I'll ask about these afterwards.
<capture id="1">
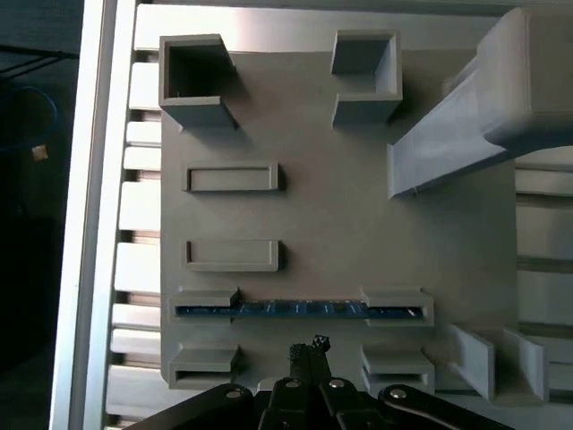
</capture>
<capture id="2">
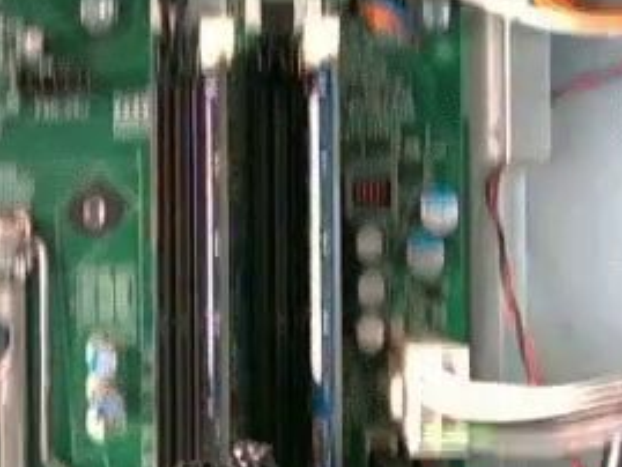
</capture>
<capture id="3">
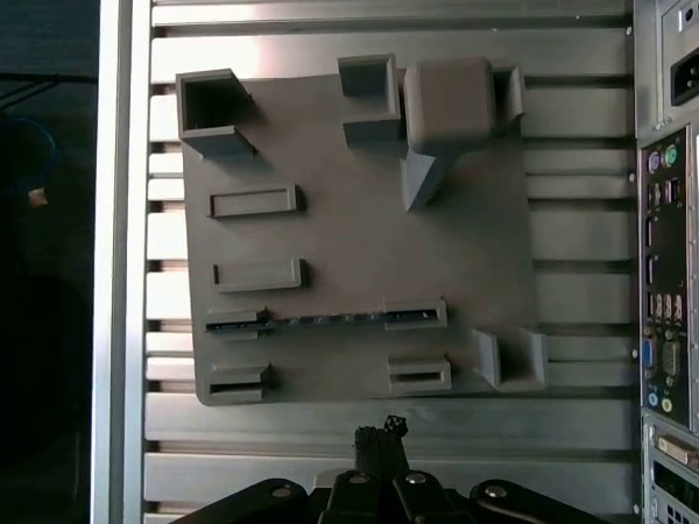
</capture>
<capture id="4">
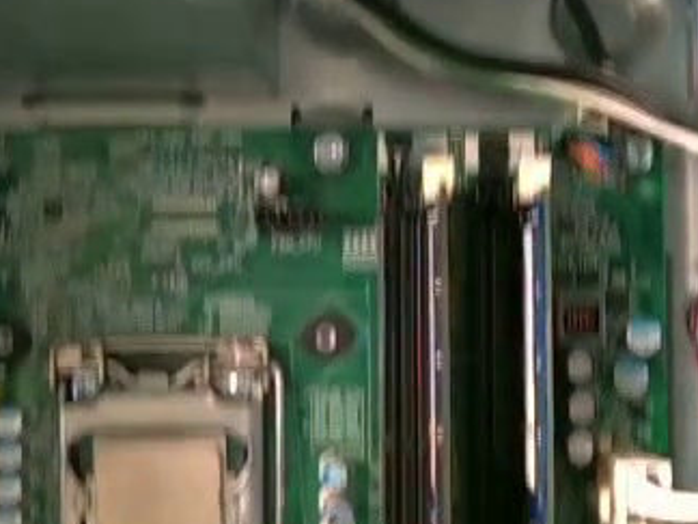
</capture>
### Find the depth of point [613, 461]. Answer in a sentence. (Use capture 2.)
Point [613, 461] has a depth from the camera of 6.8 inches.

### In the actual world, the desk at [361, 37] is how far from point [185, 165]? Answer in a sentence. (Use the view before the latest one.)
The desk at [361, 37] and point [185, 165] sit about 5.6 inches from each other.

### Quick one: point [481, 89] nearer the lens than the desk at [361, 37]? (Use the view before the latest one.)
Yes

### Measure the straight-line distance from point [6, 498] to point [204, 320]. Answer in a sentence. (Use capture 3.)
The straight-line distance between point [6, 498] and point [204, 320] is 49.1 inches.

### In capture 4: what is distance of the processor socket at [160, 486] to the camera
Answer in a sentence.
The camera is separated from the processor socket at [160, 486] by 7.6 inches.

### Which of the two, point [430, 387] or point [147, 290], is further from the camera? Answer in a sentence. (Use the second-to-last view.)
Of point [430, 387] and point [147, 290], the camera is farther from point [147, 290].

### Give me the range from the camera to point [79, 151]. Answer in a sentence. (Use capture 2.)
The depth of point [79, 151] is 7.5 inches.

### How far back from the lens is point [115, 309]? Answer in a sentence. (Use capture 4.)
The camera's distance to point [115, 309] comes out to 7.9 inches.

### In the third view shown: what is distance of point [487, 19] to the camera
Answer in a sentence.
The image puts point [487, 19] at a depth of 11.8 inches.

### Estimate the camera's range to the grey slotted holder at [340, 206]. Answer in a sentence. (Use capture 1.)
The distance from the camera to the grey slotted holder at [340, 206] is 8.4 inches.

